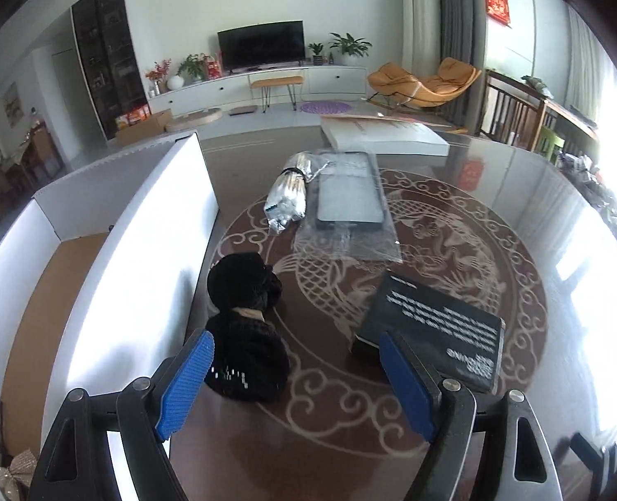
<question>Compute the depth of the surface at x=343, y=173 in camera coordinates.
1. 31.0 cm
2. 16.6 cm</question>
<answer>1. 31.0 cm</answer>
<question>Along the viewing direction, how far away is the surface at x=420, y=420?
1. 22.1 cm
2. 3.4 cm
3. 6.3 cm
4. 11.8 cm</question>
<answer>3. 6.3 cm</answer>
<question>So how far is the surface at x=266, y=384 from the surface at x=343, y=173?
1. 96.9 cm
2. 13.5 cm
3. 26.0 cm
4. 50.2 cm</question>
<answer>3. 26.0 cm</answer>
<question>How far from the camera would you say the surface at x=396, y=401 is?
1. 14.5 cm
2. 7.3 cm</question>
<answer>1. 14.5 cm</answer>
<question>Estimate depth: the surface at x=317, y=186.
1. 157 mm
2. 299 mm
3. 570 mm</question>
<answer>2. 299 mm</answer>
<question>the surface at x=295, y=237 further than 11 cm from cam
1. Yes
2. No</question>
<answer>1. Yes</answer>
